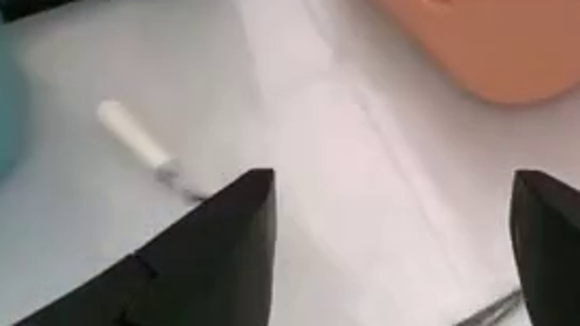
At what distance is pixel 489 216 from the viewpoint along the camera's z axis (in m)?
0.392

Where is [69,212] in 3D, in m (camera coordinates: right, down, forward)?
(-0.140, 0.030, 0.456)

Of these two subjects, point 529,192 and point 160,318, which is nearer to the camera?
point 160,318

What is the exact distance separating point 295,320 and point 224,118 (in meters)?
0.158

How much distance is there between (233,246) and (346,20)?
455mm

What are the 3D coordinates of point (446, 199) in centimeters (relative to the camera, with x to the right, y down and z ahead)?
(9.2, 2.1, 40.5)

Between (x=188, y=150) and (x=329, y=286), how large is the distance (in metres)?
0.142

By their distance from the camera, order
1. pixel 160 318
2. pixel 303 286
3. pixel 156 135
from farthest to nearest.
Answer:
pixel 156 135 → pixel 303 286 → pixel 160 318

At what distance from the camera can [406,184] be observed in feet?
1.369

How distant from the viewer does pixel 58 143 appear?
493mm

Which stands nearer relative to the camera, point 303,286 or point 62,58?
point 303,286

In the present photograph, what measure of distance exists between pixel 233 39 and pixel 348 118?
125 millimetres

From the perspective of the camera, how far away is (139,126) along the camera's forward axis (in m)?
0.479

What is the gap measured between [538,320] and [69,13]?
553mm

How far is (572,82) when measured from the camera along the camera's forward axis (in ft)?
1.385

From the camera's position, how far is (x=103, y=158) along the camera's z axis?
0.477 m

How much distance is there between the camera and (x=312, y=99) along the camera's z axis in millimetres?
475

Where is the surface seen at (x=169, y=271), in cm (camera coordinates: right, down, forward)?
(-1.2, 1.1, 7.3)

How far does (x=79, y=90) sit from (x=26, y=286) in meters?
0.158

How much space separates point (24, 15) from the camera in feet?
1.934

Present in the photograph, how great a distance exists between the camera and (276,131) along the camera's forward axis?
46.4 centimetres

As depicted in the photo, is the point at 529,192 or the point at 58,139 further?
the point at 58,139

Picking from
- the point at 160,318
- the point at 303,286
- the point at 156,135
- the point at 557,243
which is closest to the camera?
the point at 160,318
